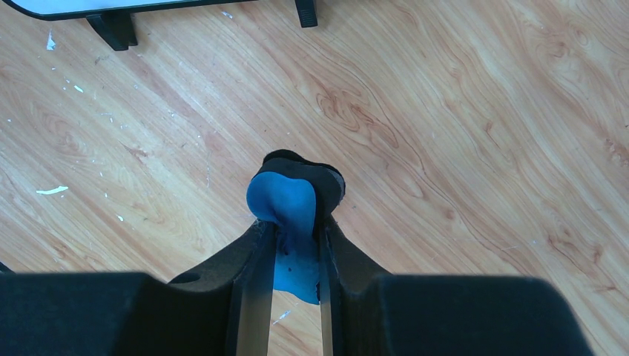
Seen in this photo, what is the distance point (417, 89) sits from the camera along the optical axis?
0.264 metres

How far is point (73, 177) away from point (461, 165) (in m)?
0.364

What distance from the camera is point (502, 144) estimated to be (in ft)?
0.886

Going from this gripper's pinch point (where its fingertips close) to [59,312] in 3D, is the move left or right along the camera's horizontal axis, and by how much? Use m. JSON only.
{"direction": "left", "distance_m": 0.019}

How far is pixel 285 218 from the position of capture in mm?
122

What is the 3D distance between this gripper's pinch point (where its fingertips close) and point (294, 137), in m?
0.144

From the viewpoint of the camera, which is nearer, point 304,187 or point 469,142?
point 304,187

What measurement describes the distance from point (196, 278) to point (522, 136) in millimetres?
288

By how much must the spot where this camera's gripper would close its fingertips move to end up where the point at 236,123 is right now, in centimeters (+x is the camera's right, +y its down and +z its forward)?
(-6.0, -6.6, 13.4)

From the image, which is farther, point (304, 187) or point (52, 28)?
point (52, 28)

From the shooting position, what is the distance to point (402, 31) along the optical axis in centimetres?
25.3

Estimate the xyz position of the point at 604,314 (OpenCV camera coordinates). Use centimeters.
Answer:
(28.2, 13.3, 30.4)

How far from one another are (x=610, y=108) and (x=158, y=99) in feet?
1.246

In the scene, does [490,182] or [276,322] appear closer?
[490,182]

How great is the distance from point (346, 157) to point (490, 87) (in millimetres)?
131

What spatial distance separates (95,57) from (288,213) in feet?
0.870

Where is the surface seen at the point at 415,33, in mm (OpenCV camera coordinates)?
(83, -114, 252)

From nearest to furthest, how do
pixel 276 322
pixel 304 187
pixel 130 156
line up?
1. pixel 304 187
2. pixel 130 156
3. pixel 276 322

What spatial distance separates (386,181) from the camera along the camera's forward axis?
0.939 feet

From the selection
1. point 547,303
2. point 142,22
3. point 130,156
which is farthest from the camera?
point 130,156

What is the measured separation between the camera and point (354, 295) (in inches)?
1.95

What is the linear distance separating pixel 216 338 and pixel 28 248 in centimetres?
39.3

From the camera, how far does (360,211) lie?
0.295m

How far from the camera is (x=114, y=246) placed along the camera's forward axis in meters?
0.323

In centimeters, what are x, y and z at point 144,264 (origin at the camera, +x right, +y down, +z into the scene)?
(-17.2, 9.1, 32.5)

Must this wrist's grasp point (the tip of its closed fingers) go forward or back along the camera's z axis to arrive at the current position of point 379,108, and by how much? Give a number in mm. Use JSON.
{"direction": "forward", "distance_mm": 121}

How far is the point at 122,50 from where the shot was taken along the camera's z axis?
0.896 ft
